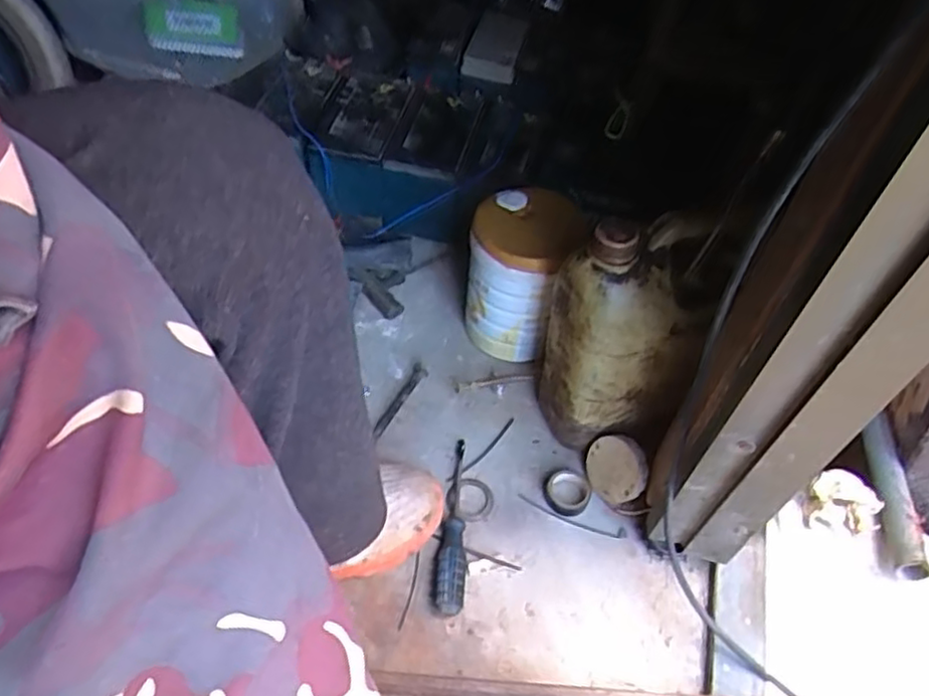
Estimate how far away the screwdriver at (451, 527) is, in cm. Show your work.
Edge pixels: (463, 439), (445, 616)
Actual size across the line of sight: about 18.2 cm
Apparent size = sqrt((463 - 445)^2 + (616 - 439)^2) = 178 px
Focal length: about 700 px
Depth = focal length * actual size / apparent size = 700 * 18.2 / 178 = 71.6 cm
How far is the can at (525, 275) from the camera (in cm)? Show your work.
Edge pixels: (546, 189), (483, 352)
Actual size across the line of sight: about 20.5 cm
Apparent size = sqrt((546 - 483)^2 + (352 - 189)^2) = 175 px
Depth = focal length * actual size / apparent size = 700 * 20.5 / 175 = 82.0 cm
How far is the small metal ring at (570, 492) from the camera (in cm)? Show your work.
Edge pixels: (567, 468), (567, 516)
Actual size across the line of sight: about 5.1 cm
Apparent size = 516 - 468 = 48 px
Depth = focal length * actual size / apparent size = 700 * 5.1 / 48 = 74.4 cm
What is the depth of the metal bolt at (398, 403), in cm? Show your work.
Edge pixels: (423, 366), (372, 434)
Actual size across the line of sight: about 9.9 cm
Apparent size = sqrt((423 - 372)^2 + (434 - 366)^2) = 85 px
Depth = focal length * actual size / apparent size = 700 * 9.9 / 85 = 81.5 cm
